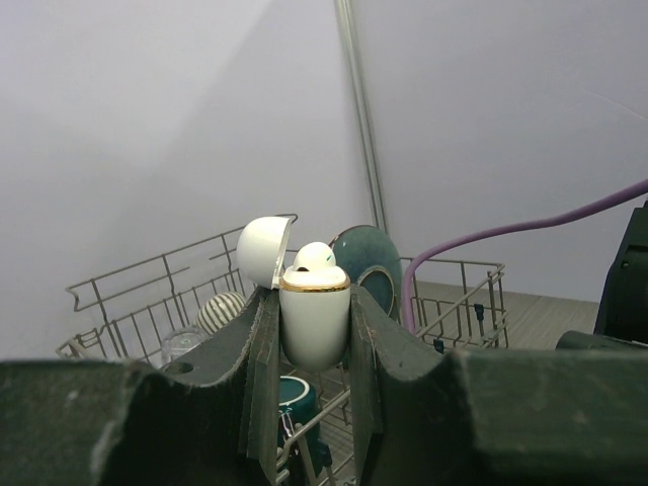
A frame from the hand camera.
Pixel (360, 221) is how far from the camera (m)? 1.040
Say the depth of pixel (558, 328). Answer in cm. 65.2
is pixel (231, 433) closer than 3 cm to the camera no
